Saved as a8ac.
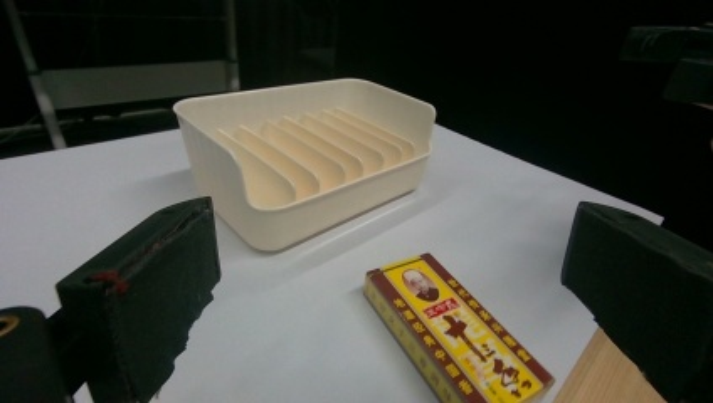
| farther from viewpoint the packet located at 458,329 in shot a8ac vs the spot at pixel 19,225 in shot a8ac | spot at pixel 19,225 in shot a8ac |
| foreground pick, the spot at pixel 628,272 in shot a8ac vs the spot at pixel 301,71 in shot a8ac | spot at pixel 628,272 in shot a8ac |
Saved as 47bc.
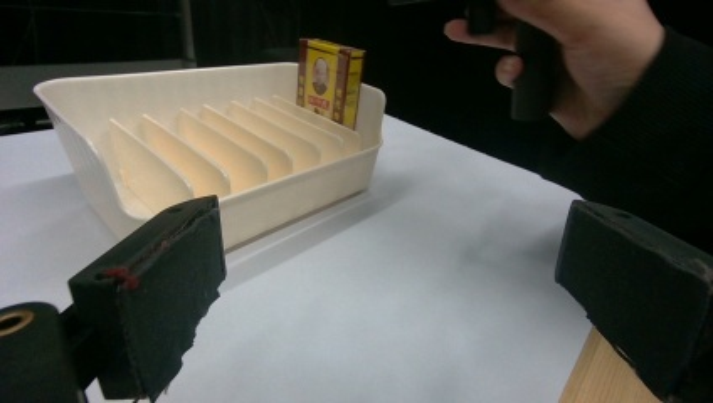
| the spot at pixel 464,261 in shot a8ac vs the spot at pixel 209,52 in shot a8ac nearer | spot at pixel 464,261 in shot a8ac |
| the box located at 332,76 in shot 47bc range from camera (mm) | 324 |
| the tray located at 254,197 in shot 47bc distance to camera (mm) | 244 |
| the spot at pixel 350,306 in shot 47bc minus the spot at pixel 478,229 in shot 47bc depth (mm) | -97 |
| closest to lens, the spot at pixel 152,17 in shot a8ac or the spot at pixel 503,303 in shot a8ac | spot at pixel 503,303 in shot a8ac |
